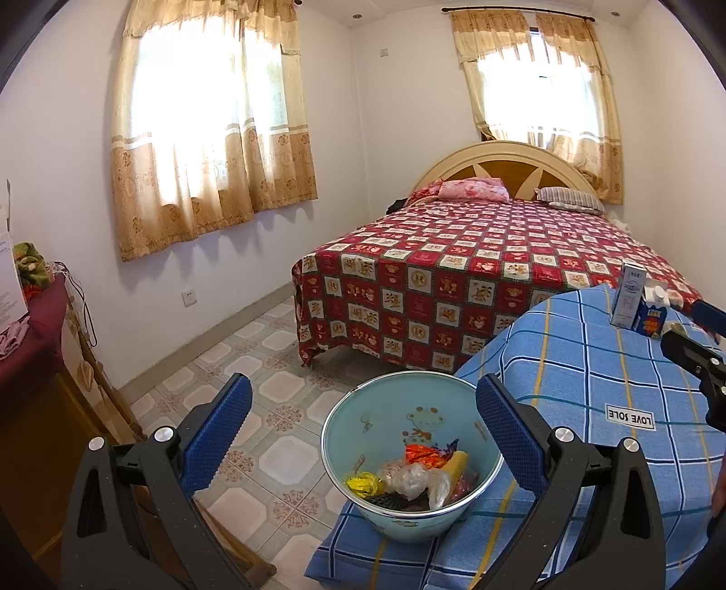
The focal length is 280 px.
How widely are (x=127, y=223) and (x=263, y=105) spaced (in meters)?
1.209

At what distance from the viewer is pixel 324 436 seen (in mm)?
299

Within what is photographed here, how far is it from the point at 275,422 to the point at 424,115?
2.824 meters

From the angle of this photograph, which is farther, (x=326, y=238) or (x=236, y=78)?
(x=326, y=238)

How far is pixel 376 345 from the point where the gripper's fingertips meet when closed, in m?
0.960

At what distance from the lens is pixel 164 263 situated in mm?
1224

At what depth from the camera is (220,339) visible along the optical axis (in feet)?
5.311

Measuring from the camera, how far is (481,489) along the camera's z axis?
0.670ft

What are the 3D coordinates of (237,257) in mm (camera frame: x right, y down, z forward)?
(-810, -264, 1668)

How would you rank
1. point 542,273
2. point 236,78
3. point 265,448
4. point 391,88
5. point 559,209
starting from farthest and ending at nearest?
point 391,88 → point 559,209 → point 236,78 → point 265,448 → point 542,273

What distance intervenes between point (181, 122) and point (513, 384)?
68.88 inches

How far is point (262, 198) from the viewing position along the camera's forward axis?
5.199 ft

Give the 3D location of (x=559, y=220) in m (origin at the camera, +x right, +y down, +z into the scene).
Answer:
(1.201, -0.478, 1.359)

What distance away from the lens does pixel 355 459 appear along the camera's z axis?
1.237 ft

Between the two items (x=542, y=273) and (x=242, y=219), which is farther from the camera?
(x=242, y=219)

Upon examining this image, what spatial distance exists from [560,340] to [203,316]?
1722 millimetres

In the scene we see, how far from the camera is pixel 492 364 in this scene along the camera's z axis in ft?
1.452

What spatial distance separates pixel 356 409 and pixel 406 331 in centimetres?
62.7

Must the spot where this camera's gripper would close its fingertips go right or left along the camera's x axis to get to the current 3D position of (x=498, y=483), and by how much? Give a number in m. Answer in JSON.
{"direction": "right", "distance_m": 0.153}

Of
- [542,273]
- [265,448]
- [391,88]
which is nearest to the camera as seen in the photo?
[542,273]

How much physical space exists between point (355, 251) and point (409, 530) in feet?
2.854

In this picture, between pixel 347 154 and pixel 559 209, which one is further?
pixel 347 154

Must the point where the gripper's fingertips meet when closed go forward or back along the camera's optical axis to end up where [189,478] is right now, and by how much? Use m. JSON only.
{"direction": "back", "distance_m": 0.072}

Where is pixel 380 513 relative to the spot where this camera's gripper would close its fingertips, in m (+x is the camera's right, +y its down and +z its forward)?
(0.017, 0.164, 0.072)

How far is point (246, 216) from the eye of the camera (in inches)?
60.93

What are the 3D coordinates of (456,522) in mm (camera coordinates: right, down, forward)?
(113, 272, 245)

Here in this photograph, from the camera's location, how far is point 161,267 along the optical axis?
1212 mm
